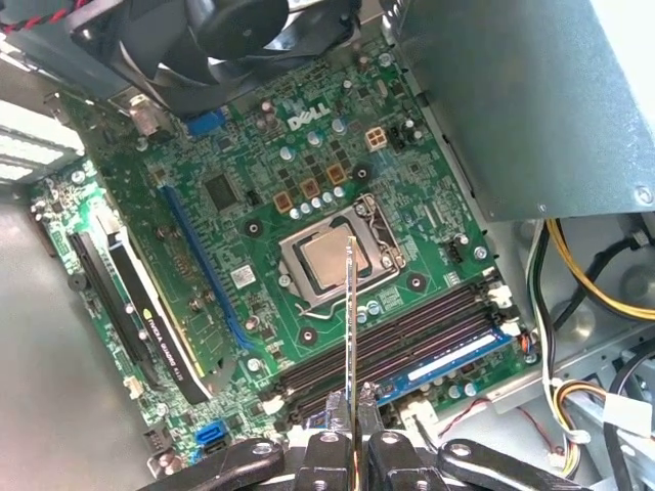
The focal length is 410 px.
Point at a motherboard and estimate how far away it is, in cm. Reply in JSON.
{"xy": [199, 234], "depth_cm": 25.5}
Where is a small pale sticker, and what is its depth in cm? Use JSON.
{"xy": [242, 276], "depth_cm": 25.6}
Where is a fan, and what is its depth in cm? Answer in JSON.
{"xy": [194, 53], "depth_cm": 16.5}
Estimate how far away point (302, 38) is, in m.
0.190
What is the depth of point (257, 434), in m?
0.260
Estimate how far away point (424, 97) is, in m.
0.257
